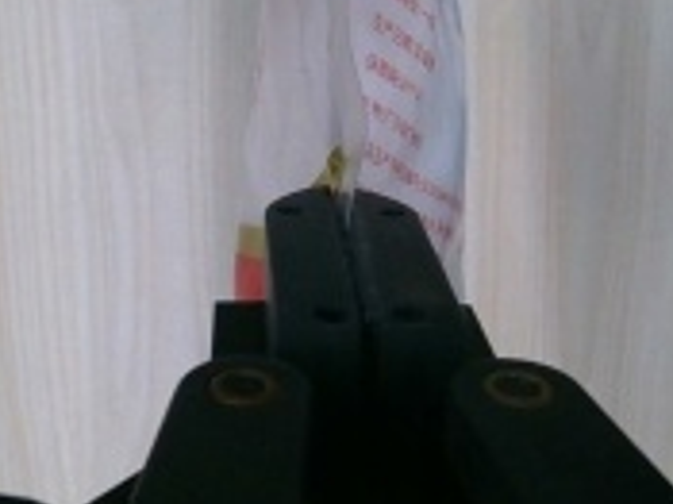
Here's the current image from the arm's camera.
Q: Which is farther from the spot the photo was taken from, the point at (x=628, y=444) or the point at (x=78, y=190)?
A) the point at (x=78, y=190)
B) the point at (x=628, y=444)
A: A)
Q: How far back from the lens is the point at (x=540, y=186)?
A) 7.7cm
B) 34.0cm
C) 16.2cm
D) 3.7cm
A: B)
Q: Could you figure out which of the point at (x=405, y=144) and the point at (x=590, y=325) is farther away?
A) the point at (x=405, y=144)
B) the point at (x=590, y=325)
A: B)
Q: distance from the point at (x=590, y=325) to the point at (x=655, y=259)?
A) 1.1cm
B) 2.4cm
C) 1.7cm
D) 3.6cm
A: D)
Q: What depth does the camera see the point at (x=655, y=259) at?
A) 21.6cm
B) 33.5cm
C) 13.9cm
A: B)
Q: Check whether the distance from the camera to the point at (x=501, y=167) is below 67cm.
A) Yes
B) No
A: A)
